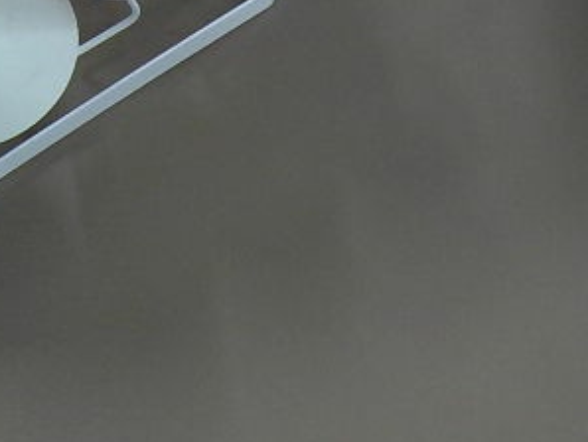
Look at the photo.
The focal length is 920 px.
Input: From the surface at (x=172, y=150), how far is the surface at (x=352, y=350)? Roughly is fine.
Output: 12 cm
Input: From the surface at (x=302, y=60), how far is the surface at (x=354, y=117)? Roughly is fine.
Output: 4 cm
Input: From the surface at (x=310, y=419), how far is the surface at (x=573, y=435)? Roughly is fine.
Output: 11 cm
Input: Estimate the distance from the camera to the surface at (x=310, y=419). Roughly is fine.
Output: 39 cm
Input: Could you estimate how far the surface at (x=172, y=150) is from the camera? Roughly is fine.
Output: 43 cm
Input: Report the depth value at the surface at (x=354, y=117). Roughly is fine.
Output: 42 cm
Input: In this image, is the surface at (x=184, y=314) over 20 cm away from the camera?
Output: yep
